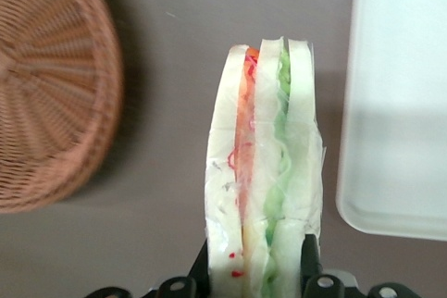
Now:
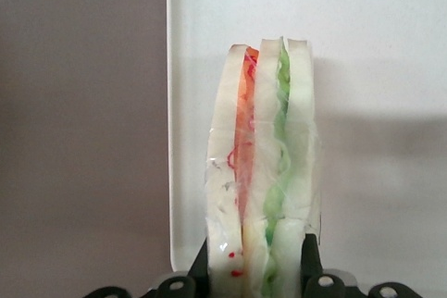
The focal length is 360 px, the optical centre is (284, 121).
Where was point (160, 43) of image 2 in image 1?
[341, 23]
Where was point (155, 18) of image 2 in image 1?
[339, 3]
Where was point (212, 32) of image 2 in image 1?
[387, 14]
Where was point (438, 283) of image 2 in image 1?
out of view
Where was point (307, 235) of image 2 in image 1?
on the gripper
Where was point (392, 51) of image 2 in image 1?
out of view
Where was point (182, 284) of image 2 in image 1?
on the gripper
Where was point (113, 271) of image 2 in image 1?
hidden
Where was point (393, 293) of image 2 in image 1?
on the gripper
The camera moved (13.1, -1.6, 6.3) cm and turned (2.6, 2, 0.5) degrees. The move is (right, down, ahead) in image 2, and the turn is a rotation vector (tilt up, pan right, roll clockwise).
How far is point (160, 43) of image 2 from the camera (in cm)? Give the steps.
Match in image 1: (341, 23)
Lens distortion: small
Without the rotation = (341, 23) rotated by (-2.6, -2, -0.5) degrees = (327, 40)
Shift in x = 327 - 160 = 167 px
Pixels from centre = 327 - 284 = 43 px
Depth = (focal length * move right - pixels from centre * move ahead) / shift = (360 * 13.1 - 43 * 6.3) / 167 = (4716 - 270.9) / 167 = 4445.1 / 167 = 26.6 cm
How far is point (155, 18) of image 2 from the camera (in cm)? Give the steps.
Match in image 1: (339, 3)
Lens distortion: small
Without the rotation = (339, 3) rotated by (-2.6, -2, -0.5) degrees = (325, 21)
Shift in x = 325 - 155 = 170 px
Pixels from centre = 325 - 284 = 41 px
Depth = (focal length * move right - pixels from centre * move ahead) / shift = (360 * 13.1 - 41 * 6.3) / 170 = (4716 - 258.3) / 170 = 4457.7 / 170 = 26.2 cm
